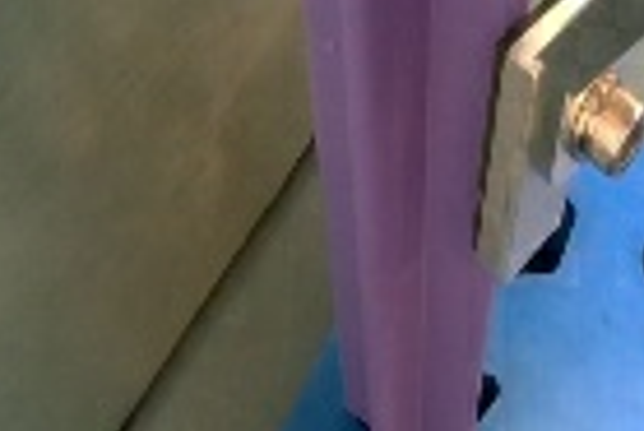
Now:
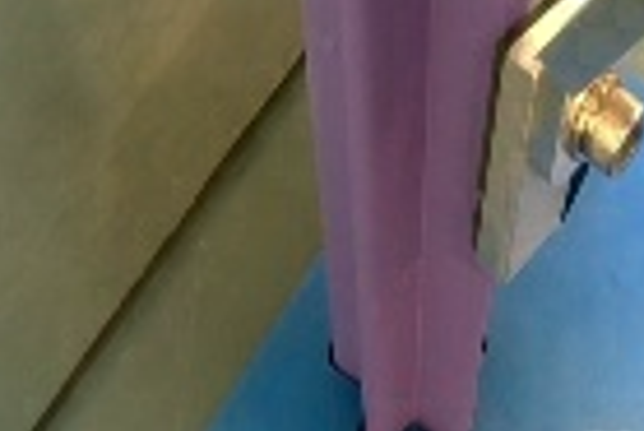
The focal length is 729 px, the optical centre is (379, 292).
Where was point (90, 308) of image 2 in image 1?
[200, 272]
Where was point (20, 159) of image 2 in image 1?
[144, 136]
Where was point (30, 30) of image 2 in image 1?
[152, 18]
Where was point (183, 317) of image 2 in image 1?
[280, 283]
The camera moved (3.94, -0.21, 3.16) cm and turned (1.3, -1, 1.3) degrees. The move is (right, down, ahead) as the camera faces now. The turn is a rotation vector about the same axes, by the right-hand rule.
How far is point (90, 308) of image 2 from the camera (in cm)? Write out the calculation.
In image 1: (200, 272)
Lens distortion: small
Without the rotation = (200, 272) rotated by (-1.3, 1, -1.3) degrees = (213, 292)
Shift in x = 213 - 90 = 123 px
Pixels from centre = 213 - 379 = -166 px
Depth = (focal length * move right - pixels from centre * move ahead) / shift = (729 * 3.94 - (-166) * 3.16) / 123 = (2872.26 - (-524.56)) / 123 = 3396.82 / 123 = 27.6 cm
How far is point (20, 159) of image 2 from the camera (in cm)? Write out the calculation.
In image 1: (144, 136)
Lens distortion: small, but non-square pixels can throw off triangulation
Depth by eye: about 25.8 cm
